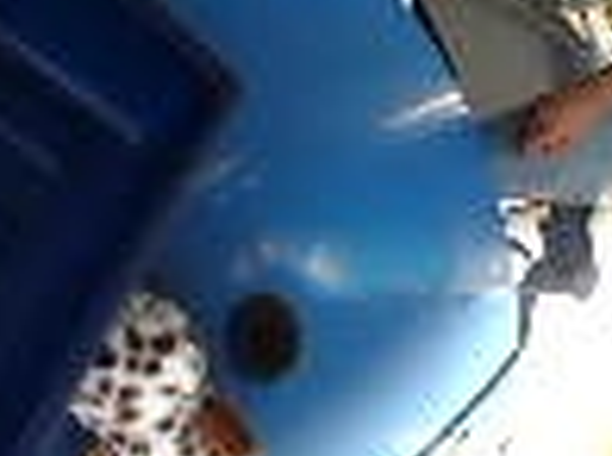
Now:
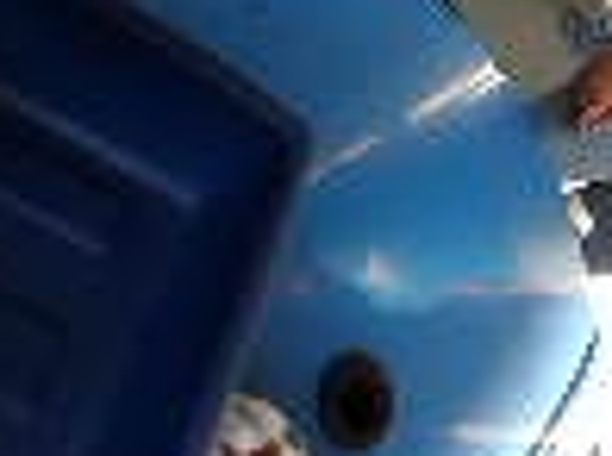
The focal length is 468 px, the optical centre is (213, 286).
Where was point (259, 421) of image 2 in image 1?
[163, 315]
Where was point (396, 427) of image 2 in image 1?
[299, 371]
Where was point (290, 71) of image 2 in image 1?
[248, 47]
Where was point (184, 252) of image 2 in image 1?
[125, 182]
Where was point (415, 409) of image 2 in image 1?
[321, 360]
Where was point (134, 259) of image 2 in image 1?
[82, 181]
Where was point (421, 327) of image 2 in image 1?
[336, 290]
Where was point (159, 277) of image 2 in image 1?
[101, 200]
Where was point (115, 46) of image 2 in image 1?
out of view
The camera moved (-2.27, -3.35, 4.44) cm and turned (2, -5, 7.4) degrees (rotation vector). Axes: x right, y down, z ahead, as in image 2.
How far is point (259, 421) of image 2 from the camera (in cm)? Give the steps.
In image 1: (163, 315)
Lens distortion: small
Corrected for the turn = (163, 315) rotated by (-2, 5, -7.4) degrees = (209, 335)
Shift in y = 335 - 421 = -86 px
Pixels from centre = 335 - 286 = 49 px
Depth = (focal length * move down - pixels from centre * move ahead) / shift = (468 * (-3.35) - 49 * 4.44) / (-86) = (-1567.8 - 217.56) / (-86) = -1785.36 / (-86) = 20.8 cm
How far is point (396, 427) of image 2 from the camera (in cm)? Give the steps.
In image 1: (299, 371)
Lens distortion: too large to triangulate
Depth ~ 34.7 cm
